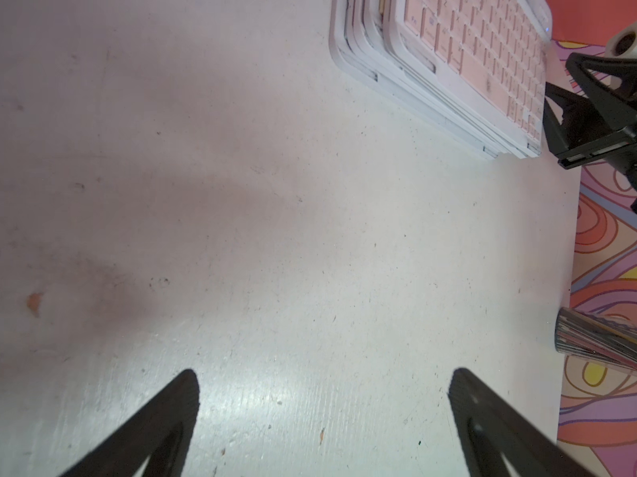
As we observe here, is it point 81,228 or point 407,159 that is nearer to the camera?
point 81,228

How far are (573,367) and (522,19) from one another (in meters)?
0.683

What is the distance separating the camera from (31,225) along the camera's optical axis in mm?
94

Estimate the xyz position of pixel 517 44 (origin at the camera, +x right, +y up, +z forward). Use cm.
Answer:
(19.2, 17.5, 25.0)

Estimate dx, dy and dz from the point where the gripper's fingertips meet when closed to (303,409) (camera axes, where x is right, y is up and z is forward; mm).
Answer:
(-11, -50, 71)

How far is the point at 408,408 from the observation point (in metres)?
0.232

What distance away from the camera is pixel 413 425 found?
0.237 m

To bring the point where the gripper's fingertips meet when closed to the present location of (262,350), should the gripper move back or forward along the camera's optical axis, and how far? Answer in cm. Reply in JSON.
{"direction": "forward", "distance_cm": 5.3}

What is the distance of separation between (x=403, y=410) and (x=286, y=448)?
0.382ft

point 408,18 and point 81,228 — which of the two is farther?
point 408,18

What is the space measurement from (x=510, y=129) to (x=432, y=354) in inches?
8.49

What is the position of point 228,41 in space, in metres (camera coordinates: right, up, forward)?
(-0.044, 0.090, 0.130)

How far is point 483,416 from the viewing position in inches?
3.02

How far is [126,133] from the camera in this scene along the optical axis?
10.8 centimetres

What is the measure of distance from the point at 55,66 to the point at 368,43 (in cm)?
14.9

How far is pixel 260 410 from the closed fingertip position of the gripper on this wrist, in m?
0.075

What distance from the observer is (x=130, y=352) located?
0.113 m

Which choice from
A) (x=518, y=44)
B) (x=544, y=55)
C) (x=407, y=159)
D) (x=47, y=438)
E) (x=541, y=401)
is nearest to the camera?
(x=47, y=438)

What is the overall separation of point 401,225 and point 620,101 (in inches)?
10.12

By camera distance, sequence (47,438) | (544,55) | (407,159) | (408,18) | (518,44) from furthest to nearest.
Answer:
(544,55), (518,44), (407,159), (408,18), (47,438)

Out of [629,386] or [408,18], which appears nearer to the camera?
[408,18]

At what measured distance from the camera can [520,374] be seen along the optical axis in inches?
15.65

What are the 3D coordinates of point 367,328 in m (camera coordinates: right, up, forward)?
(0.037, -0.062, 0.197)

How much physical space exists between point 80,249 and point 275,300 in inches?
3.42

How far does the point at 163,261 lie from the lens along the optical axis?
4.66 inches

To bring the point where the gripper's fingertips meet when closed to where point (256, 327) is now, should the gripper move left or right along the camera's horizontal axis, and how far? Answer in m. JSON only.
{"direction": "left", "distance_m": 0.035}

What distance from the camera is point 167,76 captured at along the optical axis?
0.116m
